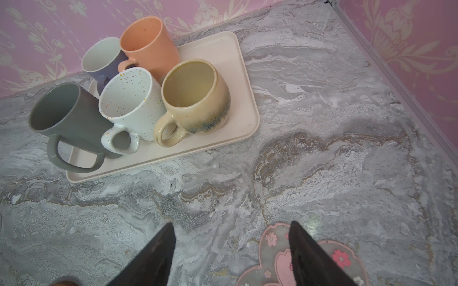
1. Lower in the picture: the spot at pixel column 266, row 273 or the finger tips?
The spot at pixel column 266, row 273.
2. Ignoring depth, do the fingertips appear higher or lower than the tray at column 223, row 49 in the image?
Lower.
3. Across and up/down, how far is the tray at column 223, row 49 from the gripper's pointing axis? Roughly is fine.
Left 1cm / up 9cm.
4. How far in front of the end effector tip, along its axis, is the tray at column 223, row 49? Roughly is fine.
36cm.
